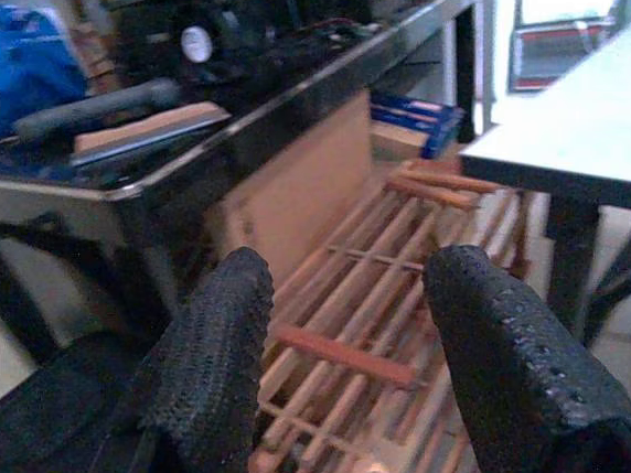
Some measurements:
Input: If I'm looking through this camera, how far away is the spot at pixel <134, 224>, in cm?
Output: Maybe 41.3 centimeters.
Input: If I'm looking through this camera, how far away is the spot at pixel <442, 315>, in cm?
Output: Maybe 9.4 centimeters.
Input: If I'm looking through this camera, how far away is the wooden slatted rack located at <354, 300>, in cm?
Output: Maybe 56.5 centimeters.
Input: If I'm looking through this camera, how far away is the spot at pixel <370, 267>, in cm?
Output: Maybe 59.8 centimeters.
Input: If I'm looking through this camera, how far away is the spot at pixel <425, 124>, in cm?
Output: Maybe 94.0 centimeters.
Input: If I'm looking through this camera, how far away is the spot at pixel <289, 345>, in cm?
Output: Maybe 51.1 centimeters.
